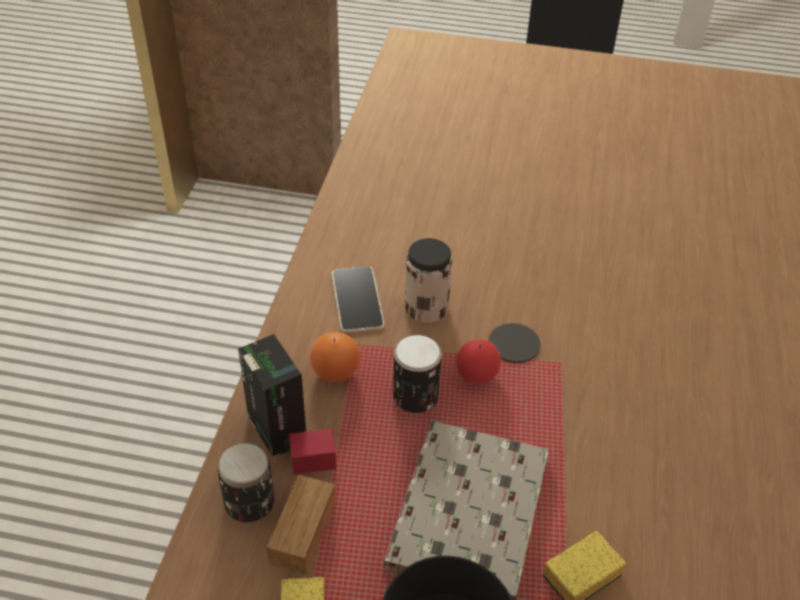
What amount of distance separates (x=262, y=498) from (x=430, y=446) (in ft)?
0.872

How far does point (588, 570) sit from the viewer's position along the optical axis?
129.0 cm

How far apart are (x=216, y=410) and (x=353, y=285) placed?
3.558 feet

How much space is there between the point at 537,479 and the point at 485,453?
0.284 feet

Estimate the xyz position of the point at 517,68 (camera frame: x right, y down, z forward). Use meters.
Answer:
(0.278, -0.548, 2.250)

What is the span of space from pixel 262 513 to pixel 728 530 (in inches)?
26.52

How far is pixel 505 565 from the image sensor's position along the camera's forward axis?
1300mm

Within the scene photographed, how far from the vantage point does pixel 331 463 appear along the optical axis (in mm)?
1425

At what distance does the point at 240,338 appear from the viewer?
2.841m

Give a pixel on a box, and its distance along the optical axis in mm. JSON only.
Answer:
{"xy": [272, 393], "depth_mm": 1348}

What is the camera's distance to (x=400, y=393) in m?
1.493

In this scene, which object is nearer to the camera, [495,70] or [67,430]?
[495,70]

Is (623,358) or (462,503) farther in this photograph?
(623,358)

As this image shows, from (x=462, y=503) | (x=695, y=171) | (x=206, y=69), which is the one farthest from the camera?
(x=206, y=69)

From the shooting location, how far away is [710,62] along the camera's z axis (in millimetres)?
4003

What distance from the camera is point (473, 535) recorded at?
133.2 cm

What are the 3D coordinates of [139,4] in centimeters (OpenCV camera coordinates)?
(-73.8, -83.7, 269.4)

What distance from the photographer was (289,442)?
144.6 centimetres
